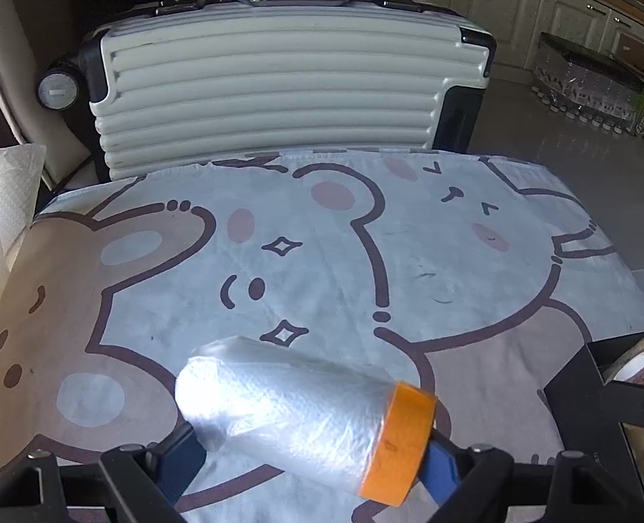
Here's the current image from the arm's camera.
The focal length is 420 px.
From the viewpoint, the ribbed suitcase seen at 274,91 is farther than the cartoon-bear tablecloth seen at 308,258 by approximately 5.9 cm.
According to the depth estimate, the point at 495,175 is 51.7 cm from the camera.
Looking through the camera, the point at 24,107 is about 35.4 cm away.
